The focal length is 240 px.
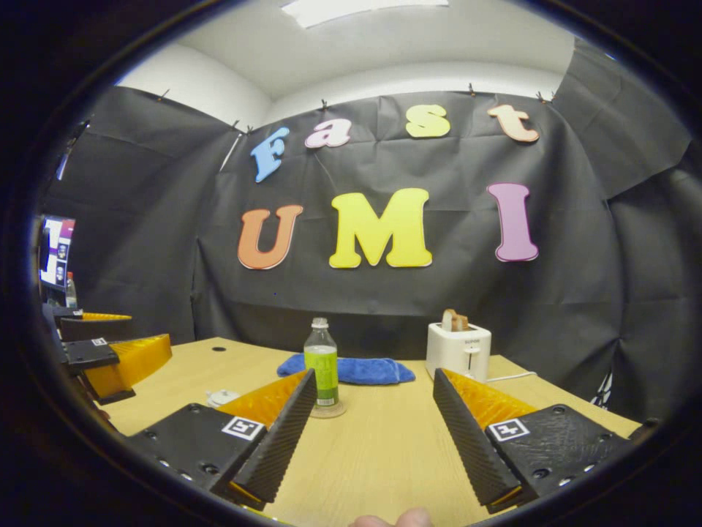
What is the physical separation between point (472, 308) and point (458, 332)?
8.07 inches

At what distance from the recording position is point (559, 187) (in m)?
0.542

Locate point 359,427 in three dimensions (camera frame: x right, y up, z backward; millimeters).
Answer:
(3, -322, -314)

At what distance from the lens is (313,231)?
0.875 meters

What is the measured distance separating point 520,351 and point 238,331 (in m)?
1.101

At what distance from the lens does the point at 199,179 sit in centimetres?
110.4

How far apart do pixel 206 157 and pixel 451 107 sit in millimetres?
1439

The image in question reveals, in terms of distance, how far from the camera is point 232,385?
440 millimetres

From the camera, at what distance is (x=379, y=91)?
42.77 inches

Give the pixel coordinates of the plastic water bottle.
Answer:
(322, 362)

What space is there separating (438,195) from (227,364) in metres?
0.926

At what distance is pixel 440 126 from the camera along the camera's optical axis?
0.815 meters

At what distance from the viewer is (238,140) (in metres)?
1.303

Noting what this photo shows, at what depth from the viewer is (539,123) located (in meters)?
0.594

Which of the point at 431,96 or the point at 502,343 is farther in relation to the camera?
the point at 431,96

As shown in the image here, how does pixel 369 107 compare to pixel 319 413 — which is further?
pixel 369 107

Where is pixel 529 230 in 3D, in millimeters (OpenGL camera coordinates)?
(559, 123, -575)

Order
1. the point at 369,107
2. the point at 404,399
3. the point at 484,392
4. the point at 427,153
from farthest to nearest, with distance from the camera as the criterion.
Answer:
the point at 369,107 → the point at 427,153 → the point at 404,399 → the point at 484,392
